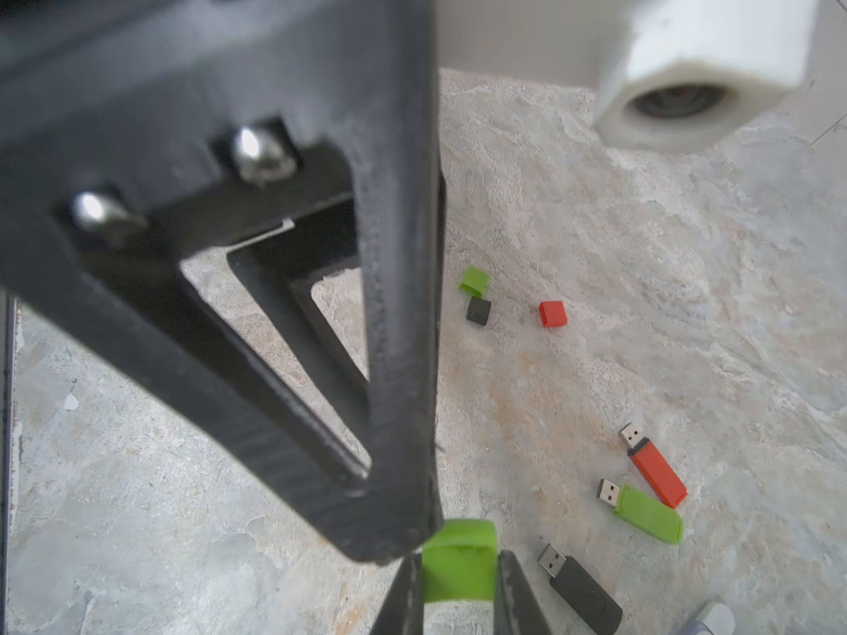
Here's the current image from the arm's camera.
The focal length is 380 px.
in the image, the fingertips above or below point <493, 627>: above
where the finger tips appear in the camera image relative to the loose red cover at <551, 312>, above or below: below
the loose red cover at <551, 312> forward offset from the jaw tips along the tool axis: 20 cm
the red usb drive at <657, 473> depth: 24 cm
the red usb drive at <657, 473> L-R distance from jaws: 13 cm to the right
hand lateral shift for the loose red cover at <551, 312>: 7 cm to the right
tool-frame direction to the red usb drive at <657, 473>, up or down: down
